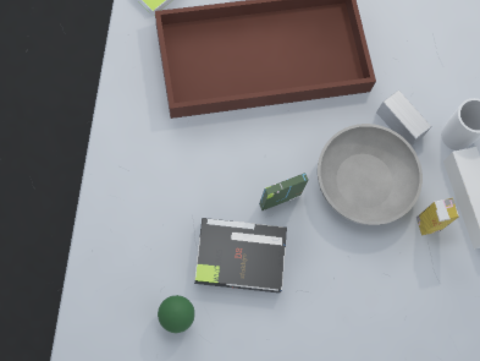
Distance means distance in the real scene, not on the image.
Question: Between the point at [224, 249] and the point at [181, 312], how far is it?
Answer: 3.7 inches

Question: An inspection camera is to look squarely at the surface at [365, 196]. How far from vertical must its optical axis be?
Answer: 0°

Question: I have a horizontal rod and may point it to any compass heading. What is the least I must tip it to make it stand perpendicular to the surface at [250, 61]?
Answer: 90°

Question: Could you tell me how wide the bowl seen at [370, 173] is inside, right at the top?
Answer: 4.8 inches

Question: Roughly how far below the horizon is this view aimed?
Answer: 72°

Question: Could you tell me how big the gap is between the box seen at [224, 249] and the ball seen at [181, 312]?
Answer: 0.9 inches

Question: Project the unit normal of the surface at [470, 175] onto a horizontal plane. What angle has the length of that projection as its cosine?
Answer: 90°

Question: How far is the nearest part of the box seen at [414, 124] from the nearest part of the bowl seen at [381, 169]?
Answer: 0.4 inches

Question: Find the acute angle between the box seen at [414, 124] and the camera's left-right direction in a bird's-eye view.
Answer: 52°

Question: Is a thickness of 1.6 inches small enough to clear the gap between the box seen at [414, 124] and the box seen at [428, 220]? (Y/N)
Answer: Y

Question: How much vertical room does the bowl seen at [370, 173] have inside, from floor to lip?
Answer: 1.2 inches

